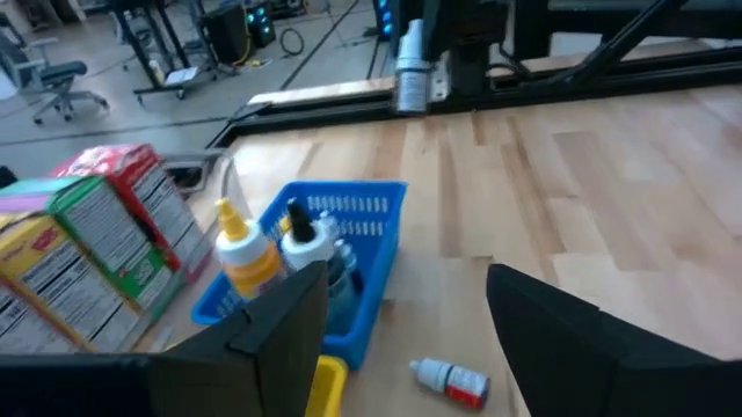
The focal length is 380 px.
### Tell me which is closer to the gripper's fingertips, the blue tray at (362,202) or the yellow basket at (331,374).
the yellow basket

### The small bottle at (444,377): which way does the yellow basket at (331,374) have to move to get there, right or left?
right

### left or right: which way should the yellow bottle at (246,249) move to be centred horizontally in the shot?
right

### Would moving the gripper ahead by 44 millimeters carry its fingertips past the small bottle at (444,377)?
no

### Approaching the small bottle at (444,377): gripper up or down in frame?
down

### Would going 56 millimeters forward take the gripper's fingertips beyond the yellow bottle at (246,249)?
no

